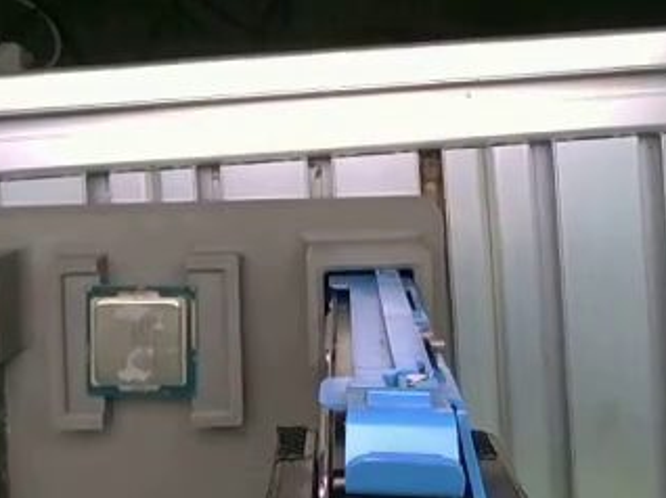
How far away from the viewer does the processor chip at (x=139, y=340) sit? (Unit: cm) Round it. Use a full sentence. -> The distance between the lens and the processor chip at (x=139, y=340) is 28 cm.
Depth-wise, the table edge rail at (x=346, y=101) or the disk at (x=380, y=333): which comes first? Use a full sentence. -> Comparing the table edge rail at (x=346, y=101) and the disk at (x=380, y=333), the smaller distance from the camera belongs to the disk.
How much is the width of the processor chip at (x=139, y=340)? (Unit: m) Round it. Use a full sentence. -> A grasp on the processor chip at (x=139, y=340) requires a jaw opening of about 0.04 m.
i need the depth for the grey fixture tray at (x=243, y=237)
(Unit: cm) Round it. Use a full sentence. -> Measured from the camera, the grey fixture tray at (x=243, y=237) is 29 cm away.
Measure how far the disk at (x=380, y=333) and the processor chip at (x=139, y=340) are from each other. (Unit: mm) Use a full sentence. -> The straight-line distance between the disk at (x=380, y=333) and the processor chip at (x=139, y=340) is 120 mm.
